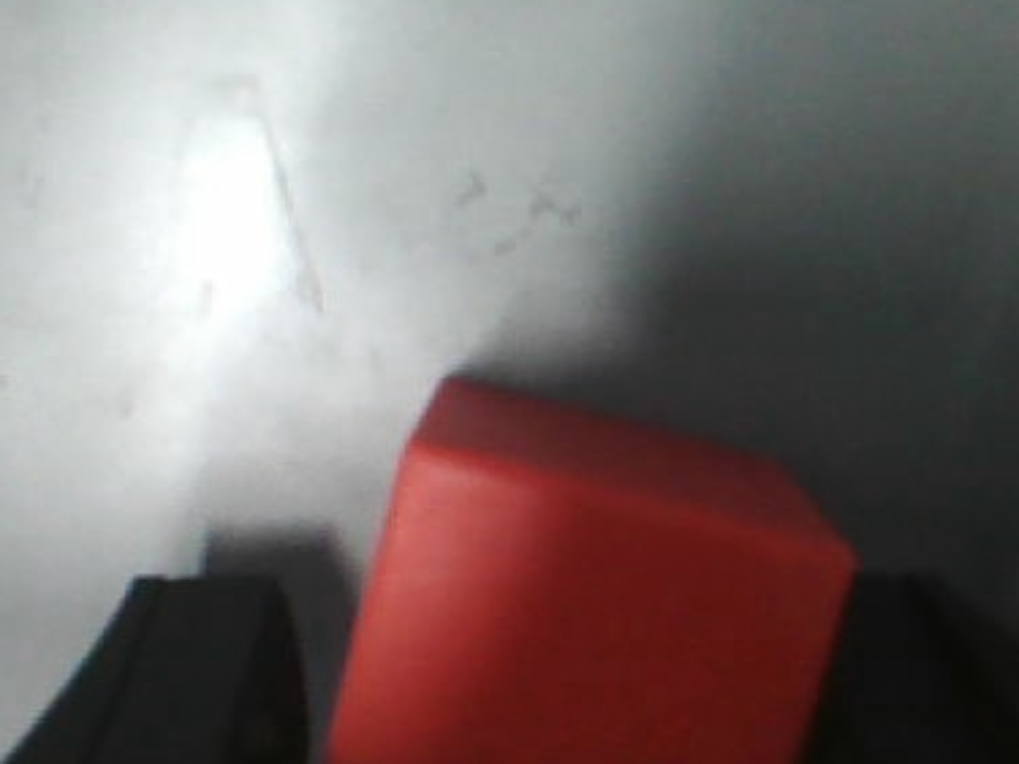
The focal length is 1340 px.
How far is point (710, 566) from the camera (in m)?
0.101
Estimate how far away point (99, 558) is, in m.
0.141
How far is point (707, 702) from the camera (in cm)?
10.1
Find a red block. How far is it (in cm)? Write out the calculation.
Location: (599, 629)
Edges: (358, 621), (803, 737)
Size in pixels = sqrt((803 - 358)**2 + (737 - 621)**2) = 460 px
Physical size ~ 3.4 cm
Depth = focal length * physical size / size in pixels = 1340 * 3.4 / 460 = 9.9 cm
